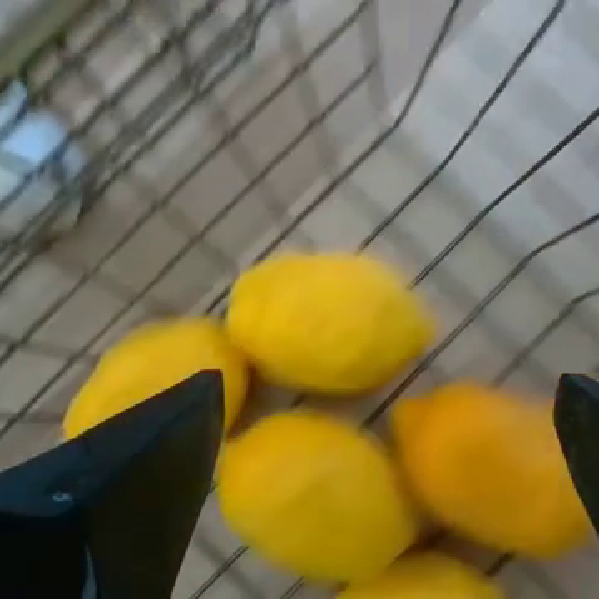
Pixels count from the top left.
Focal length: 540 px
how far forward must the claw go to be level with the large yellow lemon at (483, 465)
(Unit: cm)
Roughly 4.6 centimetres.
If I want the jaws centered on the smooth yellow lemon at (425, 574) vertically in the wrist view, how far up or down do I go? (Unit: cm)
9.2 centimetres down.
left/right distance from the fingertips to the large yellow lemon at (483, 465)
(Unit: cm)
4.0 centimetres to the right.
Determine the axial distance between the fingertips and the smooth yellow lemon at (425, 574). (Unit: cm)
Roughly 4.2 centimetres.
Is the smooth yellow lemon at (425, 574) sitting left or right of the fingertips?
Right.
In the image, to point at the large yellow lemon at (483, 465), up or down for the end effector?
Down.
